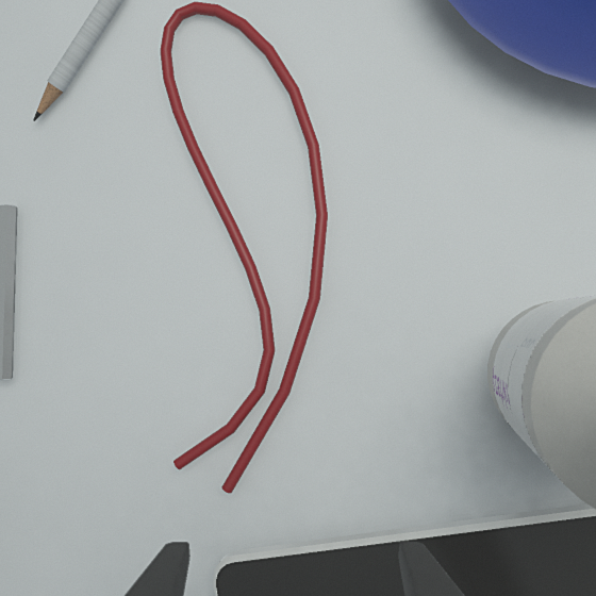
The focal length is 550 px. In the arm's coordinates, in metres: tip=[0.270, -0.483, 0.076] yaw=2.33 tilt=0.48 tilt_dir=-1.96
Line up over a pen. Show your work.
Pen: at (78, 52)
Going straight down, the gripper lands at: (345, 447)
Offset right in the picture ≈ -0.114 m
Offset up in the picture ≈ 0.165 m
Picture right, in the arm's axes = (cos(yaw), sin(yaw)) = (cos(2.33), sin(2.33)) = (-0.688, 0.725)
Picture up, in the arm's axes = (-sin(yaw), cos(yaw)) = (-0.725, -0.688)
Move = offset right * picture right + offset up * picture up = -0.114 * (-0.688, 0.725) + 0.165 * (-0.725, -0.688) = (-0.041, -0.196) m
Goal = tip + move = (0.270, -0.483) + (-0.041, -0.196) = (0.229, -0.679) m
Distance to move = sqrt((-0.041)^2 + (-0.196)^2) = 0.200 m
Lined up to begin with (within 0.02 m)? 0.200 >= 0.02, so no
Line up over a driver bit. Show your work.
Driver bit: at (7, 287)
Going straight down, the gripper lands at: (345, 447)
Offset right in the picture ≈ -0.147 m
Offset up in the picture ≈ 0.064 m
Picture right, in the arm's axes = (cos(yaw), sin(yaw)) = (cos(2.33), sin(2.33)) = (-0.688, 0.725)
Picture up, in the arm's axes = (-sin(yaw), cos(yaw)) = (-0.725, -0.688)
Move = offset right * picture right + offset up * picture up = -0.147 * (-0.688, 0.725) + 0.064 * (-0.725, -0.688) = (0.055, -0.151) m
Goal = tip + move = (0.270, -0.483) + (0.055, -0.151) = (0.325, -0.634) m
Distance to move = sqrt(0.055^2 + (-0.151)^2) = 0.161 m
Lined up to begin with (within 0.02 m)? 0.161 >= 0.02, so no
